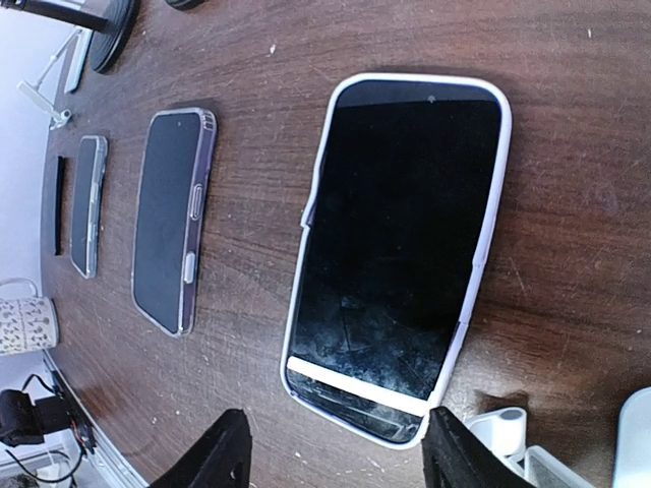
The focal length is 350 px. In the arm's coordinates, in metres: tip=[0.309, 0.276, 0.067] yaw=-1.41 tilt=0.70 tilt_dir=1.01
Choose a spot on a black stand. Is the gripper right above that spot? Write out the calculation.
Black stand: pixel (114, 27)
Going straight down, the gripper lands at: (394, 381)
Error right in the image: about -0.289 m
Error up in the image: about 0.298 m
Image right, in the arm's axes = (cos(yaw), sin(yaw)) = (cos(-1.41), sin(-1.41)) = (0.160, -0.987)
Image up, in the arm's axes = (-sin(yaw), cos(yaw)) = (0.987, 0.160)
Move = error right * image right + error up * image up = -0.289 * (0.160, -0.987) + 0.298 * (0.987, 0.160) = (0.248, 0.333) m
New position = tip + move = (0.309, 0.276) + (0.248, 0.333) = (0.557, 0.609) m
Distance to move = sqrt(0.248^2 + 0.333^2) = 0.415 m
Lined up (within 0.02 m)? 0.415 >= 0.02, so no
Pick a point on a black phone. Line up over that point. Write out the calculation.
Black phone: pixel (94, 146)
Going straight down, the gripper lands at: (394, 381)
Error right in the image: about -0.304 m
Error up in the image: about 0.162 m
Image right, in the arm's axes = (cos(yaw), sin(yaw)) = (cos(-1.41), sin(-1.41)) = (0.160, -0.987)
Image up, in the arm's axes = (-sin(yaw), cos(yaw)) = (0.987, 0.160)
Move = error right * image right + error up * image up = -0.304 * (0.160, -0.987) + 0.162 * (0.987, 0.160) = (0.111, 0.326) m
New position = tip + move = (0.309, 0.276) + (0.111, 0.326) = (0.420, 0.602) m
Distance to move = sqrt(0.111^2 + 0.326^2) = 0.344 m
Lined up already (within 0.02 m)? 0.344 >= 0.02, so no
